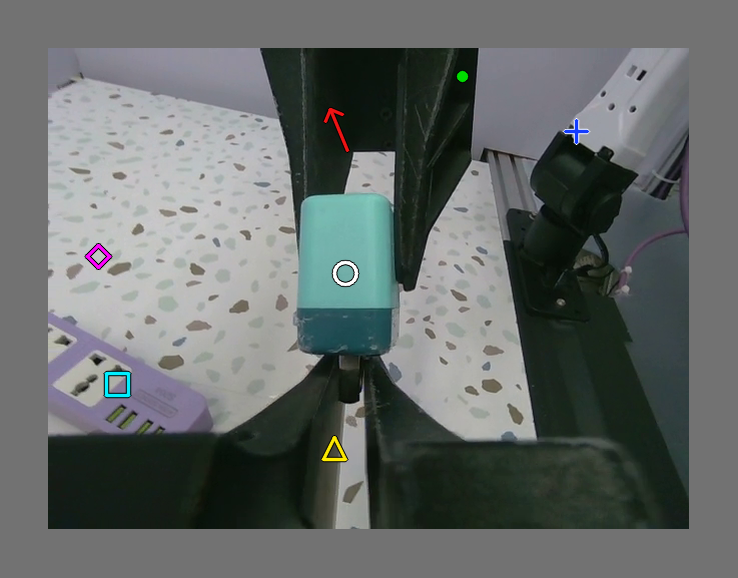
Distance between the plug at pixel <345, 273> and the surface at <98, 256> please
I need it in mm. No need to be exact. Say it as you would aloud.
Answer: Three hundred eighty-five millimetres.
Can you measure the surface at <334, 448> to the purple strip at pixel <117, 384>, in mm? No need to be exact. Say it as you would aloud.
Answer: Two hundred thirty-seven millimetres.
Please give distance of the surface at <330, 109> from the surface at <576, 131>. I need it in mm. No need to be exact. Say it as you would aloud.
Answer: Three hundred thirty-four millimetres.
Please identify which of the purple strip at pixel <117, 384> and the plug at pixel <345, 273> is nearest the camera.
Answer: The plug.
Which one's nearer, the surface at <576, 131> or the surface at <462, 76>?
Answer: The surface at <462, 76>.
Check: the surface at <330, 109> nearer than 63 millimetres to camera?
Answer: No.
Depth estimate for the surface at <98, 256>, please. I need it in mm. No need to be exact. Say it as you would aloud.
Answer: Three hundred eighty-three millimetres.
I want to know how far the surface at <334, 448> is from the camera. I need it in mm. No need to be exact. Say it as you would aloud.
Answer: Ninety-five millimetres.
